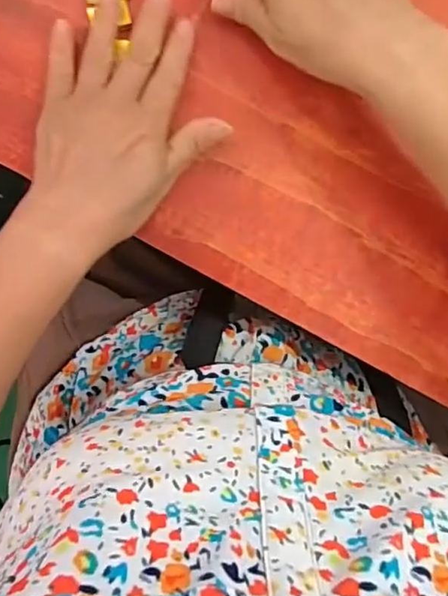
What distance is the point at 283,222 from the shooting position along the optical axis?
343 mm

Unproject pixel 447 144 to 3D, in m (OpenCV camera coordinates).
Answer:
(0.110, -0.078, 0.262)

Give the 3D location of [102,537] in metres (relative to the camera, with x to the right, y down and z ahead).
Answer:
(-0.046, 0.087, 0.210)

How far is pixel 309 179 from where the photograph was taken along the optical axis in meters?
0.342

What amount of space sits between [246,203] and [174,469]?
169 millimetres

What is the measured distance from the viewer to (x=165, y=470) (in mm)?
247

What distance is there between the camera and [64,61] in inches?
12.11

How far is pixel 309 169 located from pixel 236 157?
1.92 inches

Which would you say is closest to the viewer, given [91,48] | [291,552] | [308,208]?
[291,552]

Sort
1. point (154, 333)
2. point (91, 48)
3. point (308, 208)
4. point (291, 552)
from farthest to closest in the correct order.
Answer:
point (154, 333)
point (308, 208)
point (91, 48)
point (291, 552)

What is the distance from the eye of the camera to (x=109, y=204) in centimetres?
29.1

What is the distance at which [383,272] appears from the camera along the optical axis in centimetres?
35.1

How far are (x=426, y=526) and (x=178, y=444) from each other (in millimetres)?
111

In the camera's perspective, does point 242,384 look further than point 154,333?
No

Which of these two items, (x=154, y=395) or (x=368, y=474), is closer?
(x=368, y=474)

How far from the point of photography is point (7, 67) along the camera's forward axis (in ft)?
1.060

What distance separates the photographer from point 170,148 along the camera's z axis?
31.0 cm

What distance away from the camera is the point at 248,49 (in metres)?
0.329

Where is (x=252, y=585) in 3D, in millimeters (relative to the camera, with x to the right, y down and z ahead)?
(10, 103, 212)

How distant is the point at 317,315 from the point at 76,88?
0.674ft

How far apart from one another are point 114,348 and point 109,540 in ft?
0.703

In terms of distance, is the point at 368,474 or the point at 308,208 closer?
the point at 368,474

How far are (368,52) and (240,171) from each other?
10.7 centimetres
